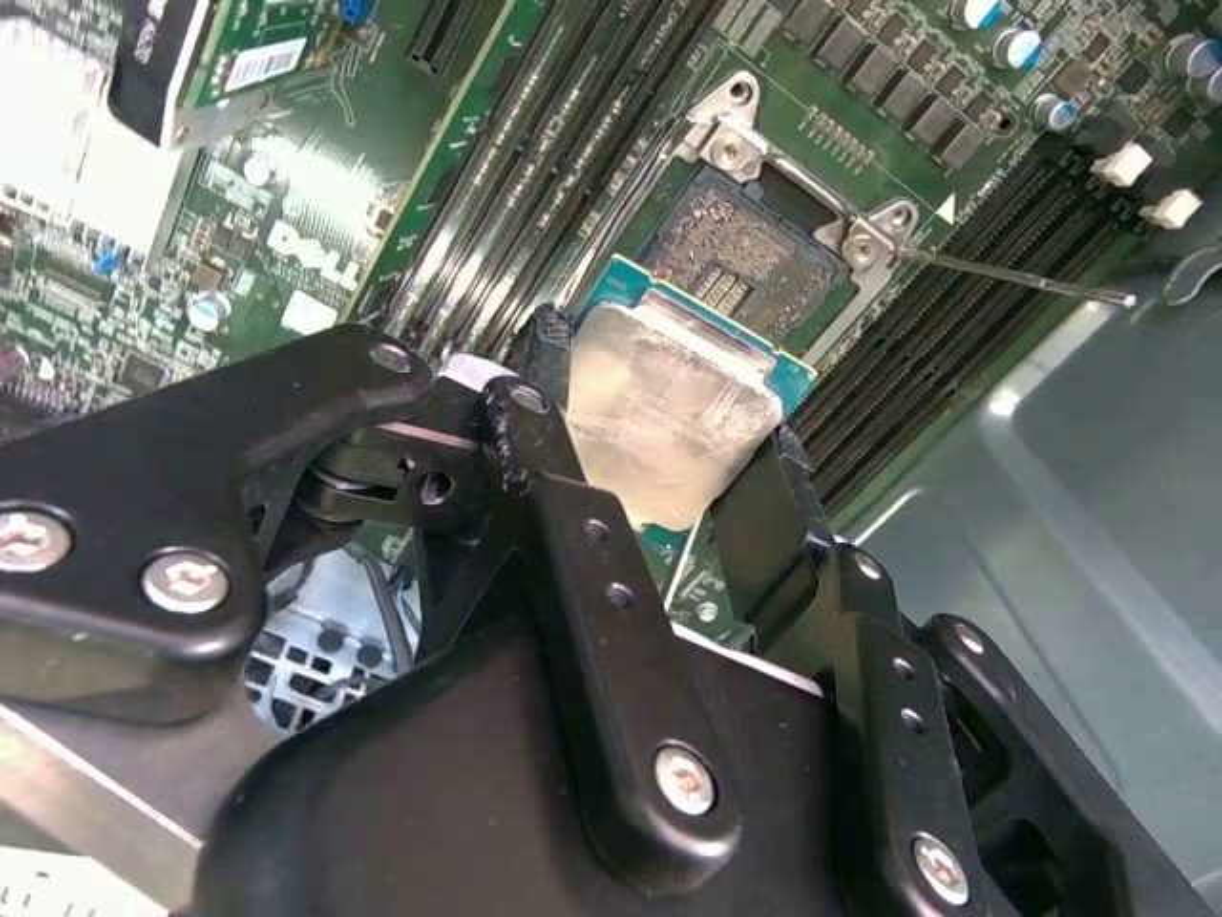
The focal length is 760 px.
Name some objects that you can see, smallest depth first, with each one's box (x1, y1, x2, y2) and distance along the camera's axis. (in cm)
- blue capacitor: [993, 27, 1043, 71], 17.5 cm
- white connector: [1092, 141, 1153, 187], 18.0 cm
- blue capacitor: [1035, 94, 1079, 134], 18.4 cm
- white connector: [1140, 189, 1203, 231], 18.6 cm
- green expansion card: [0, 0, 1222, 514], 19.7 cm
- blue capacitor: [187, 290, 233, 332], 20.8 cm
- black memory slot: [794, 151, 1132, 512], 22.5 cm

